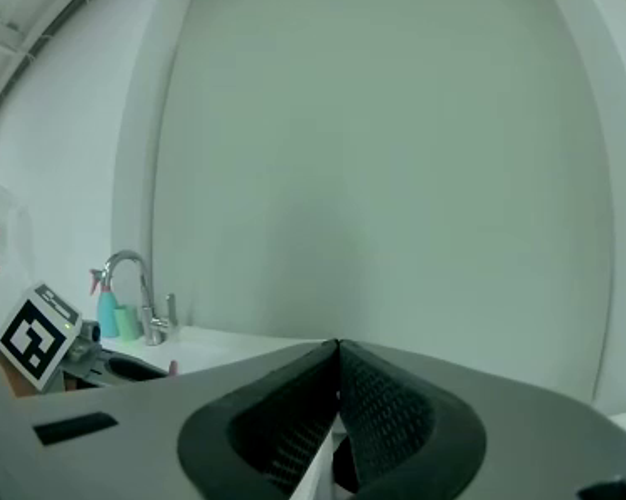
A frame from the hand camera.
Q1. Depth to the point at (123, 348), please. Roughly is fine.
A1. Approximately 603 millimeters

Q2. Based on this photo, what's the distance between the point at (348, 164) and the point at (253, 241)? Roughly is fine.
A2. Approximately 362 millimeters

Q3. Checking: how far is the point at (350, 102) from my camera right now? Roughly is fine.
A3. Approximately 657 millimeters

